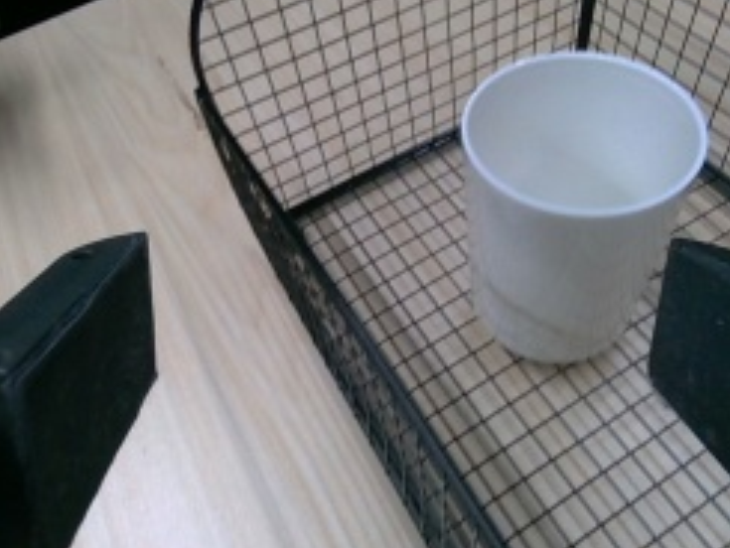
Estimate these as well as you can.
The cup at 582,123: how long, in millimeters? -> 112 millimeters end to end.
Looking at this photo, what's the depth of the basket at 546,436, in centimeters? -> 24.8 centimeters from the camera.
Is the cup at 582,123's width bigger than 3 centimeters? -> Yes.
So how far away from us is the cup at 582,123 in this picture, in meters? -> It's about 0.241 meters away.
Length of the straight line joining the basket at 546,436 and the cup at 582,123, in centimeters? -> Roughly 12.0 centimeters in a straight line.
